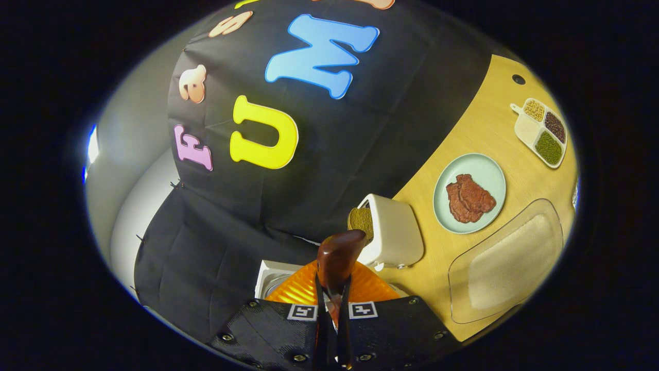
Q: Where along the depth axis is point <420, 232>, counting from the camera? A rough figure will do.
A: 43 centimeters
Q: Which is further into the scene, point <317, 212> or point <437, 286>?
A: point <317, 212>
Q: Compare point <307, 133> with point <219, 289>: which one is closer to the camera?
A: point <307, 133>
Q: Find the distance between point <304, 222> and the camera. A rough figure will do.
A: 87 centimeters
